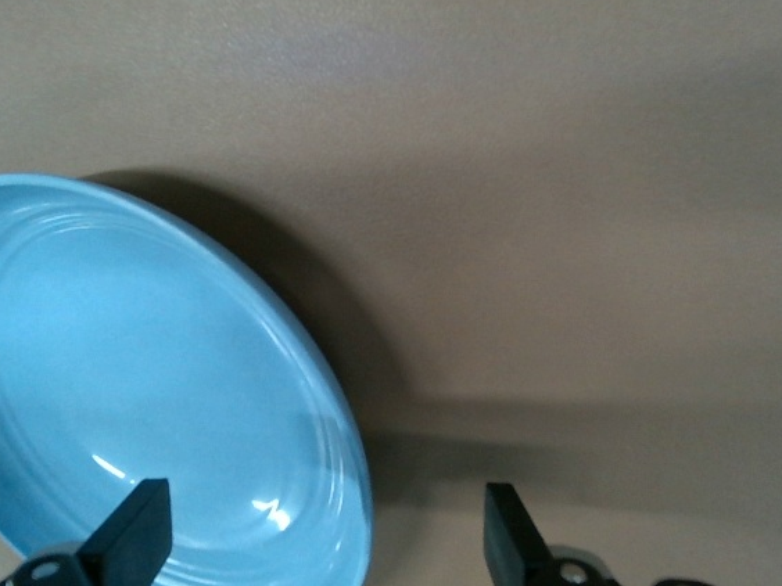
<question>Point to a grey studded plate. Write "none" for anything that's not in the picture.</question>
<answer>none</answer>
